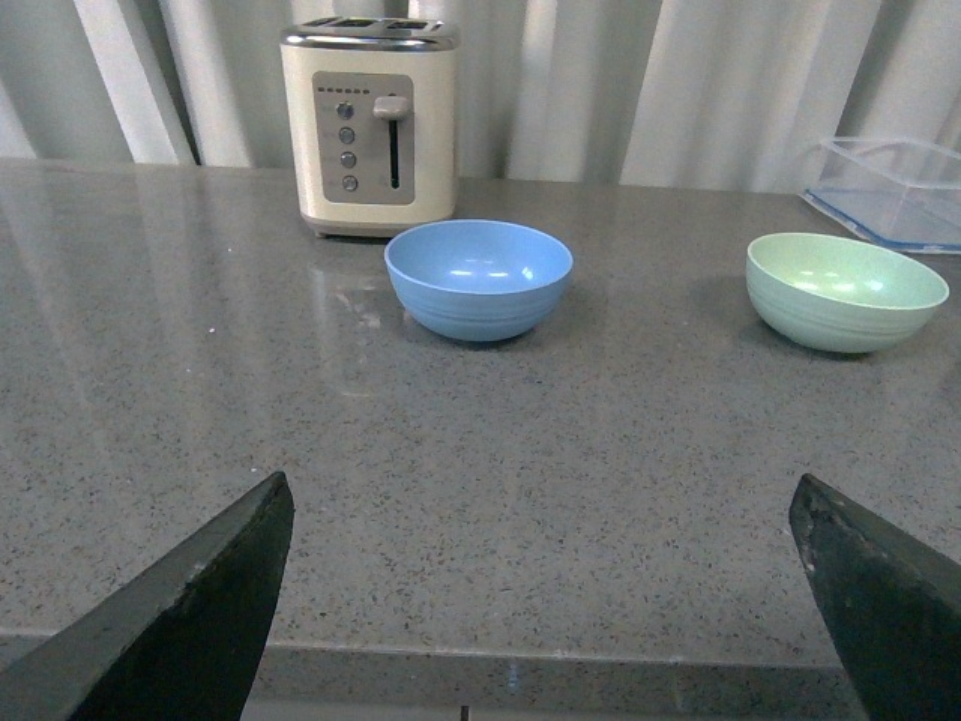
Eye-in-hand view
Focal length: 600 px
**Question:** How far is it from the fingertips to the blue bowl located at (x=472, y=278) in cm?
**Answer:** Roughly 39.9 centimetres

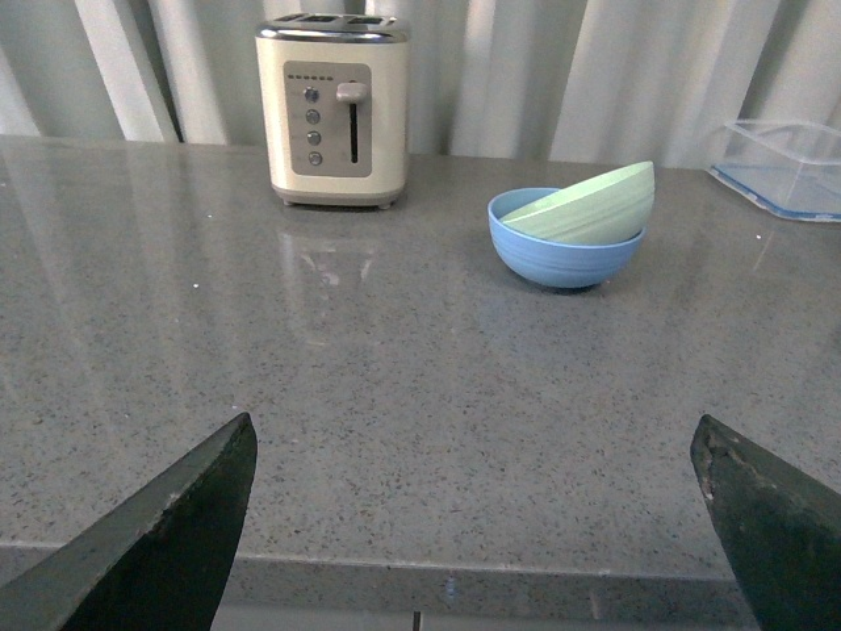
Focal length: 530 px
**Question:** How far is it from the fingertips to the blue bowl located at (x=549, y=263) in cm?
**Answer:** Roughly 33.7 centimetres

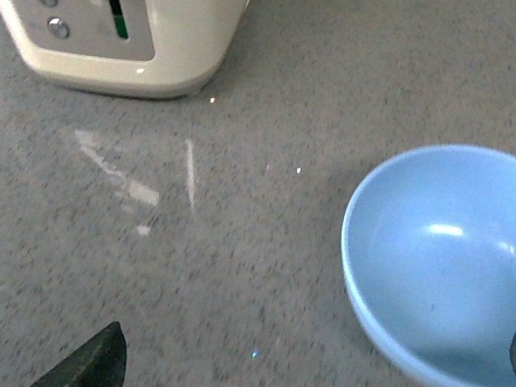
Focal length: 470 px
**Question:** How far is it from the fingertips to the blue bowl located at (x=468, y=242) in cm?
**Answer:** Roughly 19.7 centimetres

